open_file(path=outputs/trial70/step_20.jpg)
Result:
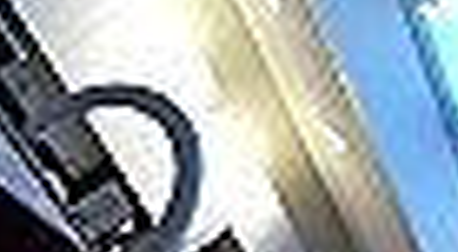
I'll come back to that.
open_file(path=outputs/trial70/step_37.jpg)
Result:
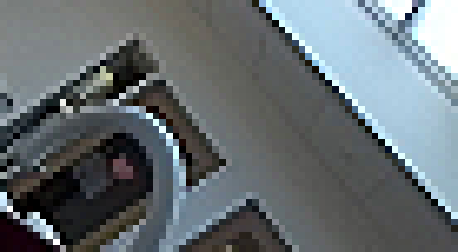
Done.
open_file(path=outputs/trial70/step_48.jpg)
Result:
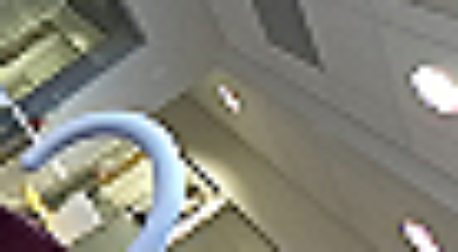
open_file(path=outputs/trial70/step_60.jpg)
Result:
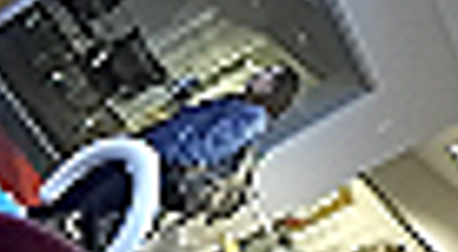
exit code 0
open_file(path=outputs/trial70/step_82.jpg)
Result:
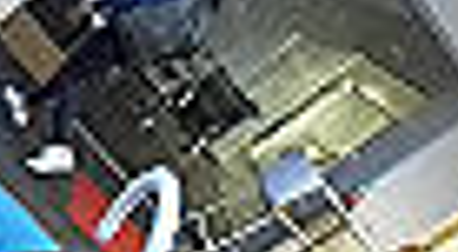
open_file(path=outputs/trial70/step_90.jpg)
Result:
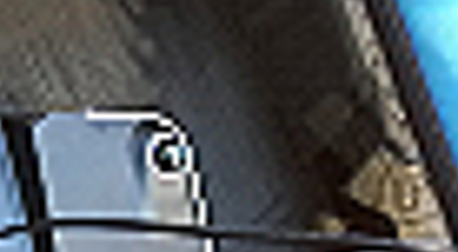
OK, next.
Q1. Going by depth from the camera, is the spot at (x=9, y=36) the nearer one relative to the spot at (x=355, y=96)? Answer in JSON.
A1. {"value": true}

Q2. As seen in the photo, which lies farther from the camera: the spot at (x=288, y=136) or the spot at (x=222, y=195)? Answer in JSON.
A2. {"value": "spot at (x=288, y=136)"}

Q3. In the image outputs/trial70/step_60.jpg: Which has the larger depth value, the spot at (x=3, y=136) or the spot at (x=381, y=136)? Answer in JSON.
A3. {"value": "spot at (x=381, y=136)"}

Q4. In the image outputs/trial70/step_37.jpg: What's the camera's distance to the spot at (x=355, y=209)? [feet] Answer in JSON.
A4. {"value_ft": 13.3}

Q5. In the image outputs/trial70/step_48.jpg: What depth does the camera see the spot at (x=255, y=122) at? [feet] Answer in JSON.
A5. {"value_ft": 14.6}

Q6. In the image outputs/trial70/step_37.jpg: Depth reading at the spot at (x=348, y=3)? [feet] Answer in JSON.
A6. {"value_ft": 13.0}

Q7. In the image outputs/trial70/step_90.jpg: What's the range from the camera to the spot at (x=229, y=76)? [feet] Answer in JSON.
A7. {"value_ft": 4.3}

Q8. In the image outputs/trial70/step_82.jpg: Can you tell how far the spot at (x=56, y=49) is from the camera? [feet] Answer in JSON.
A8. {"value_ft": 11.1}

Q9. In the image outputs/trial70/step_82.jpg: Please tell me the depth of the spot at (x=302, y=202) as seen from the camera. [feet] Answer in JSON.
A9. {"value_ft": 11.2}

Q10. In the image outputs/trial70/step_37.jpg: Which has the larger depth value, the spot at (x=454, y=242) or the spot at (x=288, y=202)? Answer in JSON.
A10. {"value": "spot at (x=288, y=202)"}

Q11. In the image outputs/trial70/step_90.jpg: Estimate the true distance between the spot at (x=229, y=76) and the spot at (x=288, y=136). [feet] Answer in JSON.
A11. {"value_ft": 0.7}

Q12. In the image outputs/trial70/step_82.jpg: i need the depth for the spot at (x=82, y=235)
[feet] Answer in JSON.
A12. {"value_ft": 8.6}

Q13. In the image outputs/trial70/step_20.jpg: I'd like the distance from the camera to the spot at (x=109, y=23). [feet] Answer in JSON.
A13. {"value_ft": 12.9}

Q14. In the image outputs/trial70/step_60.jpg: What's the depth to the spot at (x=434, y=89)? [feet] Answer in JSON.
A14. {"value_ft": 12.3}

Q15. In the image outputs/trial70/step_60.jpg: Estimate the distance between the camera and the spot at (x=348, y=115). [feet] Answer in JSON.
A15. {"value_ft": 12.1}

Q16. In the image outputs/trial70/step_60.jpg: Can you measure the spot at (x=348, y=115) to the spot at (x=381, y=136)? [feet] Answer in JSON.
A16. {"value_ft": 0.8}

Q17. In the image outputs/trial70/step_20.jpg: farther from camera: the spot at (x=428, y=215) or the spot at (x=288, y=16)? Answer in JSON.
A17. {"value": "spot at (x=428, y=215)"}

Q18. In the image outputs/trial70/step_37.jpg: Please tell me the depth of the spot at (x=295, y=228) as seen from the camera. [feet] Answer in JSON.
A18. {"value_ft": 13.1}

